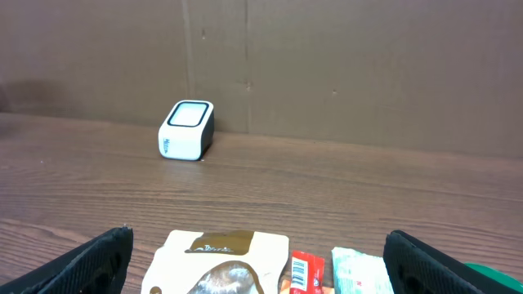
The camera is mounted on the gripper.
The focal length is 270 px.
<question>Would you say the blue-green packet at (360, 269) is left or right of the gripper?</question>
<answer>The blue-green packet at (360, 269)? right.</answer>
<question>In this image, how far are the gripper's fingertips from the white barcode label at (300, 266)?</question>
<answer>approx 18.8 cm</answer>
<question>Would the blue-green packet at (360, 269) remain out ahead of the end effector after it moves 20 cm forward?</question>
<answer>no</answer>
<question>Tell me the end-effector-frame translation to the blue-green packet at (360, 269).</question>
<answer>Move 10.4 cm to the right, 15.7 cm down and 12.2 cm forward.</answer>
